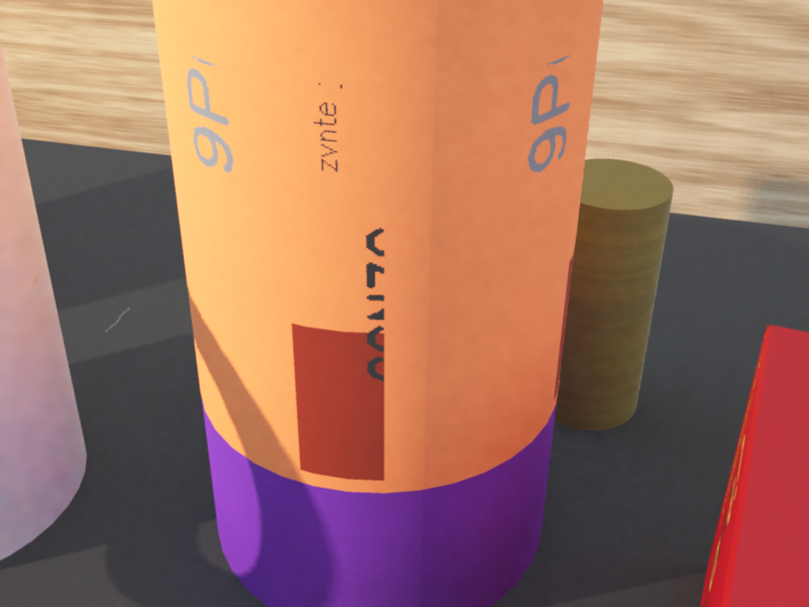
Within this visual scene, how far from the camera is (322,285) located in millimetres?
161

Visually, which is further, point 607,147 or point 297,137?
point 607,147

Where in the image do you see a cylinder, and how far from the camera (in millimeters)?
(611, 292), 239 millimeters

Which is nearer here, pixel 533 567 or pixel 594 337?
pixel 533 567

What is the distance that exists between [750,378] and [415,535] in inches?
5.26

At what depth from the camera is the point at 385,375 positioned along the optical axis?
16.9 cm

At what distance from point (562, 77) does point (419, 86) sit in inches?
1.01

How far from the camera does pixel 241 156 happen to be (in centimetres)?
15.4

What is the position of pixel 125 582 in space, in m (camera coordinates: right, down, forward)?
(-0.060, 0.060, 0.217)

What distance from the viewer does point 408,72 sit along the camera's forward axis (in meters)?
0.14

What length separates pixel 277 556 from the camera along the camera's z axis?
7.89 inches

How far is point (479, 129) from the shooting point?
149 millimetres

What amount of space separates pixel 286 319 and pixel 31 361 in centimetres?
7.6

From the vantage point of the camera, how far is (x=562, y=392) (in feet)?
0.85

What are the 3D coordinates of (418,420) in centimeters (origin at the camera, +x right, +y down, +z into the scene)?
(0.2, 2.0, 17.5)

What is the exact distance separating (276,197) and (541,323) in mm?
55

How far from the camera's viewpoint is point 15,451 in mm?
214

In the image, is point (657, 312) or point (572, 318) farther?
point (657, 312)
